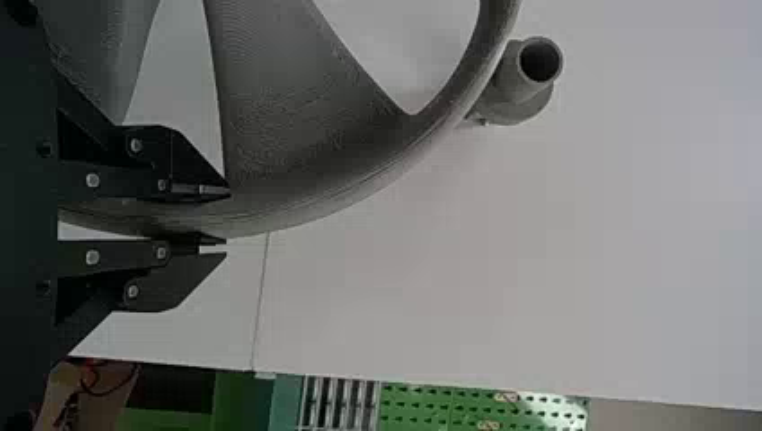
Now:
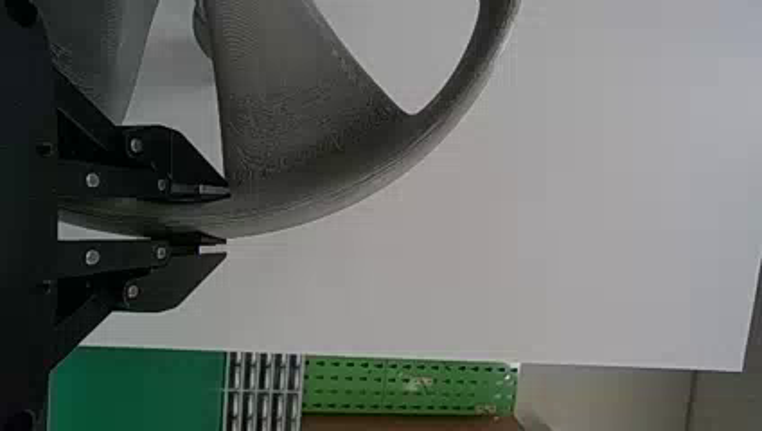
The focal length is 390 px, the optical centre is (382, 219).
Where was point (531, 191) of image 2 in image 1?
[720, 236]
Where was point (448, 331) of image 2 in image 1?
[645, 370]
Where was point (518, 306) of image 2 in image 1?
[710, 348]
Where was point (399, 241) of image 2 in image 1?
[602, 281]
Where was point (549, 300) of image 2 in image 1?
[739, 344]
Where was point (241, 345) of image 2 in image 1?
[456, 380]
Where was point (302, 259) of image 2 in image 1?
[515, 296]
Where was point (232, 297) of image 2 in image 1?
[450, 331]
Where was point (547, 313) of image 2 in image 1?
[738, 356]
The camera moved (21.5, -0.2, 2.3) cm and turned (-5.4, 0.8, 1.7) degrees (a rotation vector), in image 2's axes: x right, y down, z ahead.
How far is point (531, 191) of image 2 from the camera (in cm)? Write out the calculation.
Match in image 1: (720, 236)
Lens distortion: small
Corrected for the turn = (720, 236) rotated by (5.4, -0.8, -1.7) degrees = (711, 189)
Shift in x = 711 - 531 = 180 px
Pixels from centre = 711 - 382 = 329 px
Depth = (focal length × move right - pixels from centre × move ahead) / shift = (390 × 21.5 - 329 × 2.3) / 180 = (8385 - 756.7) / 180 = 7628.3 / 180 = 42.4 cm
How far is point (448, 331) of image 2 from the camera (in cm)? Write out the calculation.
Match in image 1: (645, 370)
Lens distortion: small
Corrected for the turn = (645, 370) rotated by (5.4, -0.8, -1.7) degrees = (633, 321)
Shift in x = 633 - 448 = 185 px
Pixels from centre = 633 - 382 = 251 px
Depth = (focal length × move right - pixels from centre × move ahead) / shift = (390 × 21.5 - 251 × 2.3) / 185 = (8385 - 577.3) / 185 = 7807.7 / 185 = 42.2 cm
